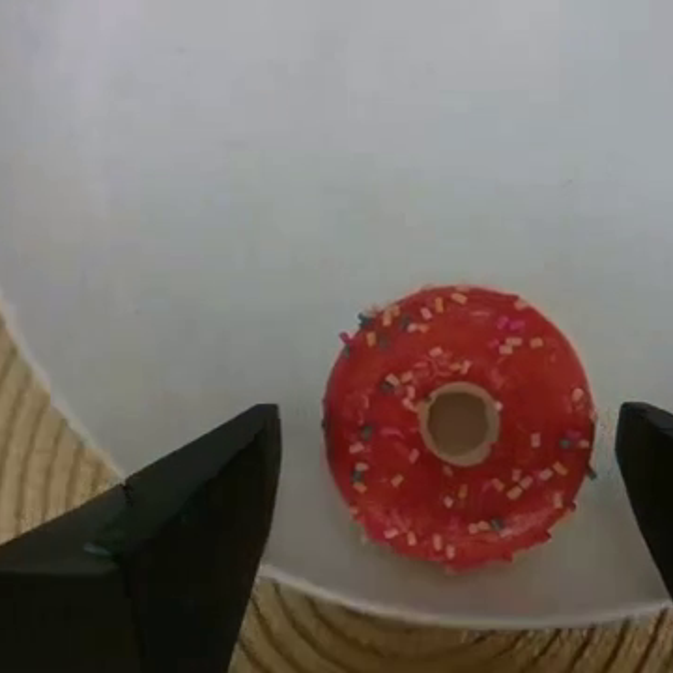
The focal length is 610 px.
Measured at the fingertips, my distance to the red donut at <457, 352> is 1.7 centimetres.
